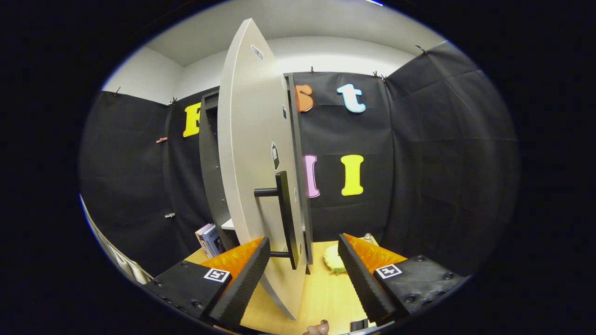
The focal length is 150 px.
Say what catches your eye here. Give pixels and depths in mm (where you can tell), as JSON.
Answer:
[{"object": "black bar handle", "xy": [285, 212]}, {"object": "wooden tabletop", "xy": [321, 298]}, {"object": "dark shoe cabinet", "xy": [209, 158], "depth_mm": 502}]

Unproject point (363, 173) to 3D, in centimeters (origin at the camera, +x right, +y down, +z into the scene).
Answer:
(40.3, 0.1, 94.7)

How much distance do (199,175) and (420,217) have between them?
1.50m

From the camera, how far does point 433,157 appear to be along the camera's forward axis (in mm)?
632

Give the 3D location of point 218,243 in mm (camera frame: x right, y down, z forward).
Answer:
(-445, 424, 642)

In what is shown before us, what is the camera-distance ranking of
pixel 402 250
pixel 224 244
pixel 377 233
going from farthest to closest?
pixel 377 233 > pixel 402 250 > pixel 224 244

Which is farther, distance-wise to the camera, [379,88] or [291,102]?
[379,88]

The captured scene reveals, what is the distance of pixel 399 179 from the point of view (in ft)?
2.95

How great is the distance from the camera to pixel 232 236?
0.57 metres

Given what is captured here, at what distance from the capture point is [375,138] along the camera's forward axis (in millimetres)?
917

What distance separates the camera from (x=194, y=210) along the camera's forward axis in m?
0.87

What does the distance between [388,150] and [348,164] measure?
1.043 feet

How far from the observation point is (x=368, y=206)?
0.97 m

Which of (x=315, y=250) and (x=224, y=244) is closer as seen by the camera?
(x=224, y=244)

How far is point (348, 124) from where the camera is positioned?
0.91 metres

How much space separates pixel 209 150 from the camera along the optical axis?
50.3 cm

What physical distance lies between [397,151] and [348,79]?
692 millimetres

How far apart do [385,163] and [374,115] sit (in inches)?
15.12
